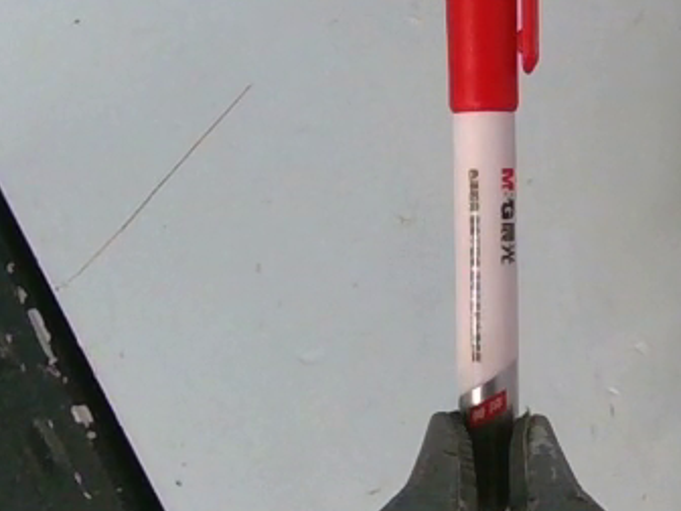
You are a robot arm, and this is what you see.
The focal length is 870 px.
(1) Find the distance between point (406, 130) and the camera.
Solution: around 0.240 metres
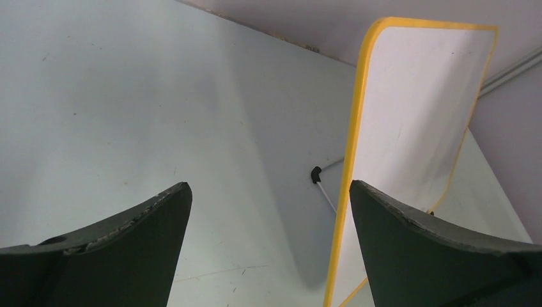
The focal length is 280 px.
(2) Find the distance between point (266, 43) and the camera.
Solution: around 0.495 metres
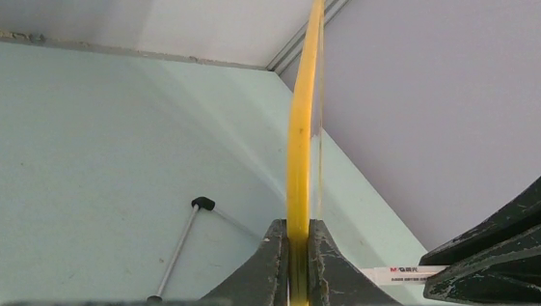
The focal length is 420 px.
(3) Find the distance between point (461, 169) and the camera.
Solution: around 0.796 metres
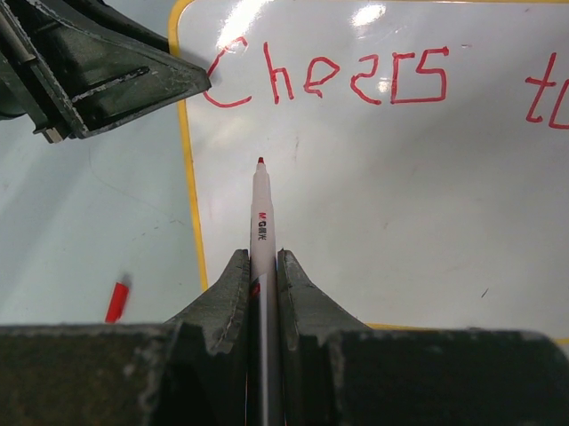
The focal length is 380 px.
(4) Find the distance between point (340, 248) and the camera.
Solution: around 0.313 metres
